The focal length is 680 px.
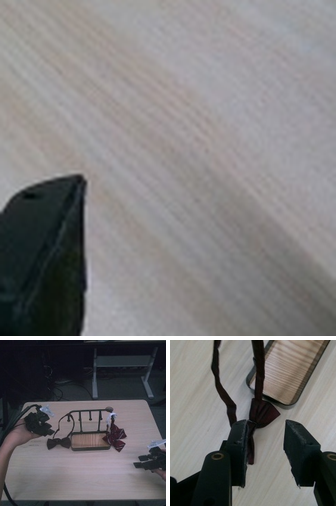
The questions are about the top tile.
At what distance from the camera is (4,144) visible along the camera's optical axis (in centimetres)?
17.1

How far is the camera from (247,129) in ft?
0.509

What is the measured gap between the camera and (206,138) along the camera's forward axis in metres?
0.157

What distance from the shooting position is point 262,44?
0.531 feet

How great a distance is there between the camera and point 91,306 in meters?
0.149

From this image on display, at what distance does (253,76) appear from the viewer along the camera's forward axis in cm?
15.9

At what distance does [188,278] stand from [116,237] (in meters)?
0.020

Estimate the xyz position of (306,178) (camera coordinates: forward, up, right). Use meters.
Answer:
(0.147, -0.002, 0.030)

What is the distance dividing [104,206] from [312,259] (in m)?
0.049

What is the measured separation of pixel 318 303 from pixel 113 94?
0.071m

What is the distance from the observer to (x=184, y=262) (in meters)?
0.147

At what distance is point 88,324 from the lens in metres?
0.148

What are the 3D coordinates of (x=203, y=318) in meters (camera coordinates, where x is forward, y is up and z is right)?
(0.142, -0.032, 0.008)

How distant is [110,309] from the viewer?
0.485 feet

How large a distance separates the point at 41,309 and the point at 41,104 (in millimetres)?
103

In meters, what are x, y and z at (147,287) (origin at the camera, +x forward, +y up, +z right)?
(0.147, -0.026, -0.004)
